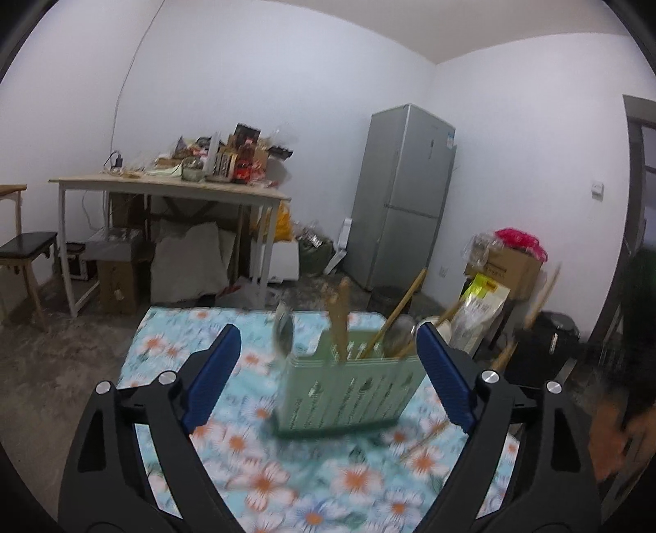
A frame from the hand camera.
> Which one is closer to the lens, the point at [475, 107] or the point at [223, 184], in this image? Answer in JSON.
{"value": "point at [223, 184]"}
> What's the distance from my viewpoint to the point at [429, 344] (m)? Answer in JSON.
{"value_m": 0.10}
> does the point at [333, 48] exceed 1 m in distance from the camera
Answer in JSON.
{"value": true}
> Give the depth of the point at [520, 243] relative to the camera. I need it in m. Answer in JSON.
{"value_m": 1.25}
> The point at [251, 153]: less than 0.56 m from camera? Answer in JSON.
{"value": false}
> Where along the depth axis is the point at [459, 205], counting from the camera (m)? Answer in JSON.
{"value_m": 2.03}
